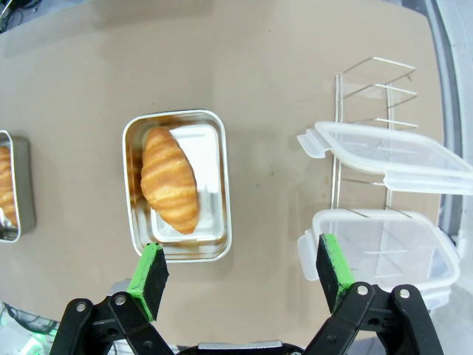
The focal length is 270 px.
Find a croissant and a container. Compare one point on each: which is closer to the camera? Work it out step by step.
Croissant: at (168, 179), depth ~ 32.3 cm
Container: at (197, 129), depth ~ 36.3 cm
Depths: 32.3 < 36.3
Closer: croissant
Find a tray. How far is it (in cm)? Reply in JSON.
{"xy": [17, 144], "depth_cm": 32.8}
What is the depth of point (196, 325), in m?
0.395
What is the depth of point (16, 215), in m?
0.323
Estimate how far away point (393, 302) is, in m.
0.079
